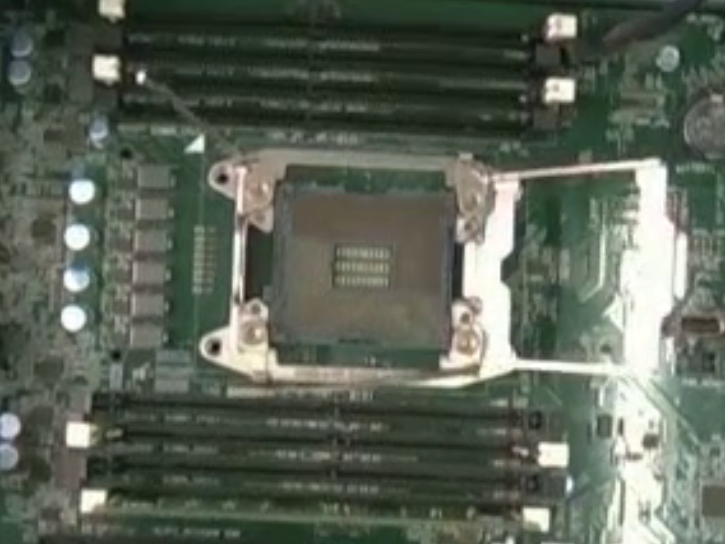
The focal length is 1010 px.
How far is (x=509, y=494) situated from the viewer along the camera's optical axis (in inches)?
12.86

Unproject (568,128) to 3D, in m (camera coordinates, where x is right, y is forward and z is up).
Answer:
(0.068, 0.341, 0.047)

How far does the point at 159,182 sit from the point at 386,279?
3.15 inches

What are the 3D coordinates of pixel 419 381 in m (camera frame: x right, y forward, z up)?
(0.018, 0.330, -0.036)

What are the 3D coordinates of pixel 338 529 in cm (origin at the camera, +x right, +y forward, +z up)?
(-0.8, 32.6, -8.4)

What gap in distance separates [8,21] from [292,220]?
11.5cm

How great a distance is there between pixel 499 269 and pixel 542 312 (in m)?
0.02

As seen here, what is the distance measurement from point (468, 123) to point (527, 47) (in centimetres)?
3.2

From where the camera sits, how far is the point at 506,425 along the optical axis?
0.33 m

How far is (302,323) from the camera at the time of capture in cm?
32.8

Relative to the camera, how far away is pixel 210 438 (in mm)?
322

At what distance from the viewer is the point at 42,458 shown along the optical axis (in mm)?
322

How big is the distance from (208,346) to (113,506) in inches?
2.36

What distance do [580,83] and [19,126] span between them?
186mm

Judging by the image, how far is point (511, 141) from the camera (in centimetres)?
33.8

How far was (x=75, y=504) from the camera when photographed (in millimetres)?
321

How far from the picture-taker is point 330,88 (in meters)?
0.33

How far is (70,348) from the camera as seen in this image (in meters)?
0.33
